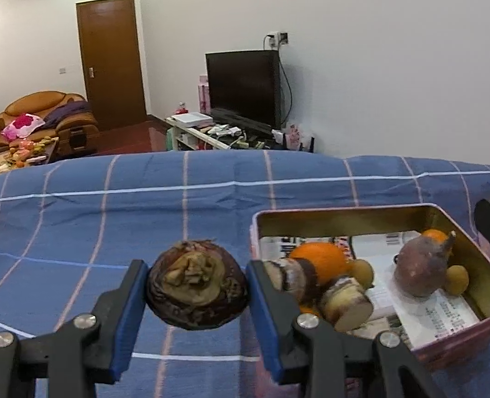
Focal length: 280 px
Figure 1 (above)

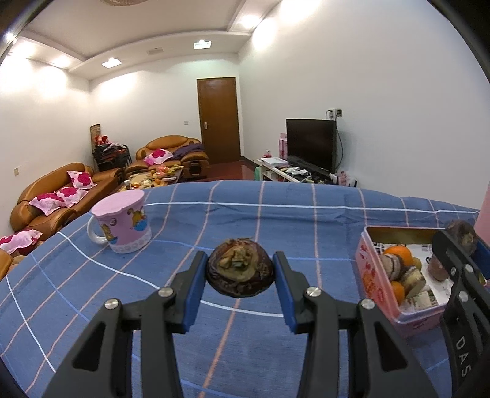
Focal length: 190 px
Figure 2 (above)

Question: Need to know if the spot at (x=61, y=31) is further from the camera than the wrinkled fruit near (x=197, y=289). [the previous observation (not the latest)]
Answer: Yep.

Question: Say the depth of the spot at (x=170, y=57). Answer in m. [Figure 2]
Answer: Roughly 3.006 meters.

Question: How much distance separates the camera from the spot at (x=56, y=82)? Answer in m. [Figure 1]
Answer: Roughly 3.115 meters.

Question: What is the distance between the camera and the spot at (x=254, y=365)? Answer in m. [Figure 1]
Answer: Roughly 0.159 meters.

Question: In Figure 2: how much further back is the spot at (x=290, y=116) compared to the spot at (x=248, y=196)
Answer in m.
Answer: Roughly 1.763 meters.

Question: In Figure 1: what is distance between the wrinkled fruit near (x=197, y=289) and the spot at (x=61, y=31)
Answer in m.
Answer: Roughly 4.464 meters.

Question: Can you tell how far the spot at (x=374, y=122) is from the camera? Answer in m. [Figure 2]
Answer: Roughly 0.982 meters.

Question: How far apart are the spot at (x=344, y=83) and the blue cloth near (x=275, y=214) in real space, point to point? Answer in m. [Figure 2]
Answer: Roughly 1.568 meters.

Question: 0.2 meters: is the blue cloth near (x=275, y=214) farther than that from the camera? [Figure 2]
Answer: Yep.

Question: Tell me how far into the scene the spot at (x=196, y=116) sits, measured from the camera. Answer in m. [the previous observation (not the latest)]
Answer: Roughly 2.122 meters.

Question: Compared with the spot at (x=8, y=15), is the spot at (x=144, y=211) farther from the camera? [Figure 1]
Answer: Nope.

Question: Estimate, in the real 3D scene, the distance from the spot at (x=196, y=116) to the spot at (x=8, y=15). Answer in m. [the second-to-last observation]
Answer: Roughly 3.438 meters.

